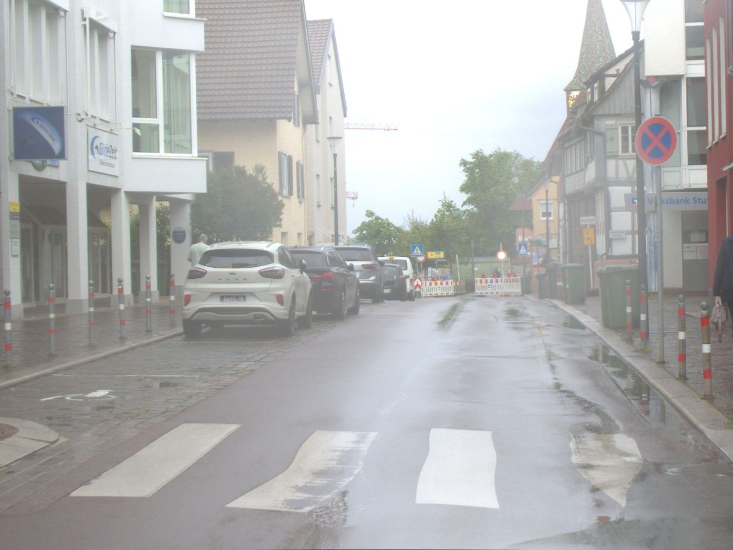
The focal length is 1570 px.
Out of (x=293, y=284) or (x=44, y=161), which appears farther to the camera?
(x=44, y=161)

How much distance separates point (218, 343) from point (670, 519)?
1542 centimetres

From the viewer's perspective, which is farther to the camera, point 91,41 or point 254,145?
point 254,145

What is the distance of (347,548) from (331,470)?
283 centimetres

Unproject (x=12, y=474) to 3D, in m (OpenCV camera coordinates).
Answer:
(-2.36, 1.31, 10.45)

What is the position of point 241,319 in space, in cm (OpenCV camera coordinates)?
(-197, 70, 2468)

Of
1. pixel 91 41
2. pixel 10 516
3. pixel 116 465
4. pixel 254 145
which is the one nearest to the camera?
pixel 10 516

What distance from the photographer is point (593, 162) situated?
230ft

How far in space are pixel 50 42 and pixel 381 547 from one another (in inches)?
1025

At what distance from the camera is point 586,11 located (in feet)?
61.8

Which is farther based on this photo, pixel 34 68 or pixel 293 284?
pixel 34 68

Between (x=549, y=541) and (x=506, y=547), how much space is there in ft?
1.17

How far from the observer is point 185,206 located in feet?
155

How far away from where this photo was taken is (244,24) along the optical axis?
5886 centimetres

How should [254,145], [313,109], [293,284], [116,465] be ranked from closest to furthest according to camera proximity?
1. [116,465]
2. [293,284]
3. [254,145]
4. [313,109]

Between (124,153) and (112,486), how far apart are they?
2779cm

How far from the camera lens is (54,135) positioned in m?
30.0

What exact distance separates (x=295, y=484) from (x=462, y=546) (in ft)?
7.14

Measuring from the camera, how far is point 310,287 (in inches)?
1026

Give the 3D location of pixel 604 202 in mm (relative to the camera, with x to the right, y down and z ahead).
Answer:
(10387, -3132, 68626)

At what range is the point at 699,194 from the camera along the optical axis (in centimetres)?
4247

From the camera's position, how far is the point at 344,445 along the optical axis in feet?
39.6

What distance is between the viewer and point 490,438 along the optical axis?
1229cm
